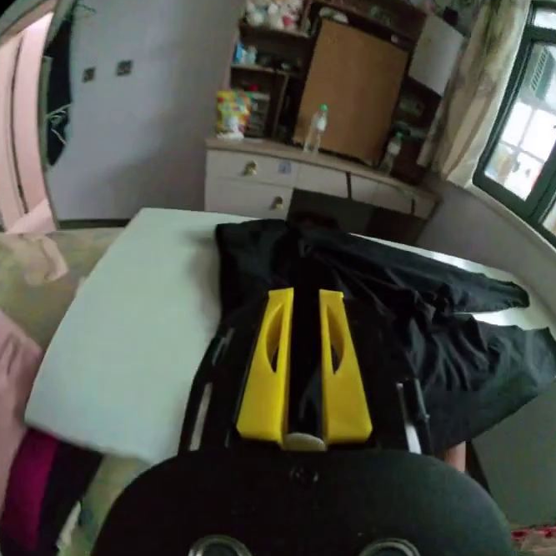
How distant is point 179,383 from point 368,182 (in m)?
1.204

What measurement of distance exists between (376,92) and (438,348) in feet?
4.412

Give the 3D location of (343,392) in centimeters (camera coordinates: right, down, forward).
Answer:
(2.0, 3.6, 6.6)

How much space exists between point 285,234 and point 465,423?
408mm

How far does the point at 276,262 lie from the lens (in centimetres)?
35.4

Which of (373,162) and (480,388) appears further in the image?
(373,162)

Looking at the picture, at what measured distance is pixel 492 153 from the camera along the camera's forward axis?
1.002 meters

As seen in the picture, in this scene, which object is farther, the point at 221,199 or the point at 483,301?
the point at 221,199

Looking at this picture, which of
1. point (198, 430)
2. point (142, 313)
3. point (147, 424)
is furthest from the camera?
point (142, 313)

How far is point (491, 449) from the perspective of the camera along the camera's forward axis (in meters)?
0.650

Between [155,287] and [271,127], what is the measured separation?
1.262m

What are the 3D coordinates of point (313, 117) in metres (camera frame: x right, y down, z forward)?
(0.147, -0.807, 1.012)

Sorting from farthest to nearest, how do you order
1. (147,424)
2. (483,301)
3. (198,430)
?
(483,301)
(147,424)
(198,430)

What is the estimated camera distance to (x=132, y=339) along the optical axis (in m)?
0.236

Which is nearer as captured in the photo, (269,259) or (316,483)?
(316,483)

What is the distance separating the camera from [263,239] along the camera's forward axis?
0.385 meters

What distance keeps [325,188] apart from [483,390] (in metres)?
1.078

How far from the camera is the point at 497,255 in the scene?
0.775m

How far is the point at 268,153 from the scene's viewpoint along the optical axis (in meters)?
0.979

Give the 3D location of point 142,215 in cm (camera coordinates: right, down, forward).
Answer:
(-27.9, -12.8, 43.3)

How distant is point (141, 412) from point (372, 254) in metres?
0.429

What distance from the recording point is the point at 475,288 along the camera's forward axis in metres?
0.438

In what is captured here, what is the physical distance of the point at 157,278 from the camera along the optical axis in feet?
1.024
